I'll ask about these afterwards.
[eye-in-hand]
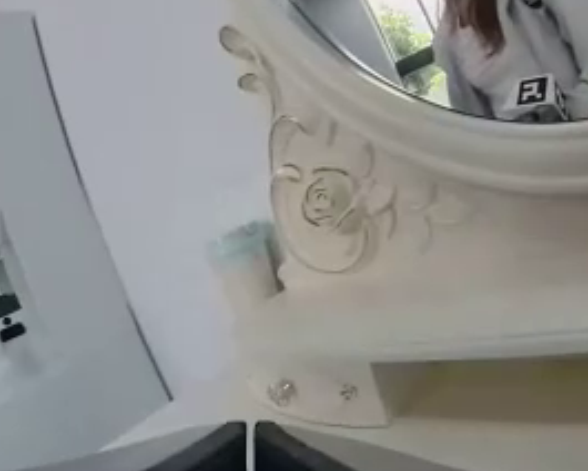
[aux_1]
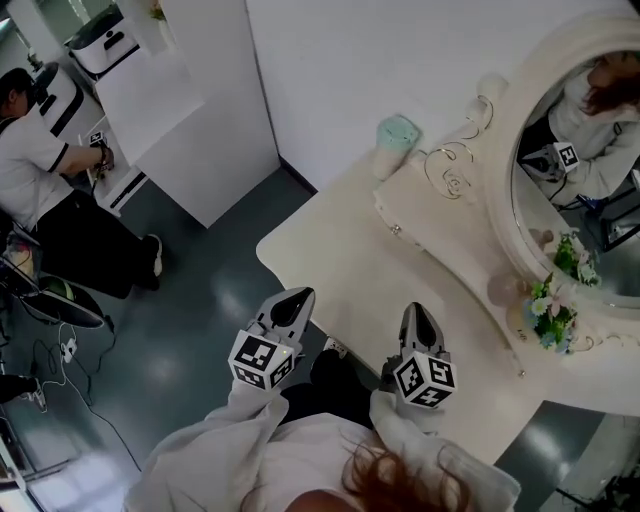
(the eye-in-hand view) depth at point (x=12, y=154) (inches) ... 29.2
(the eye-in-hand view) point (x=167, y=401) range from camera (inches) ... 37.0
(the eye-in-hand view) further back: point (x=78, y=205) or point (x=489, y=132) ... point (x=78, y=205)
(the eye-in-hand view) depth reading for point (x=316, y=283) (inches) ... 15.3
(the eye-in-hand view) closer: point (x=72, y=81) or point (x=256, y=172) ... point (x=256, y=172)
